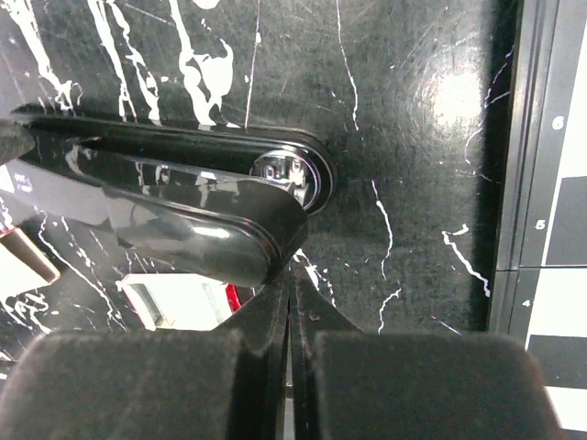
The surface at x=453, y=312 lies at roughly 7 in from the camera.
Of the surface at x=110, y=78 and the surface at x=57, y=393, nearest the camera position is the surface at x=57, y=393.
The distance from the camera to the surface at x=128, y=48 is 6 in.
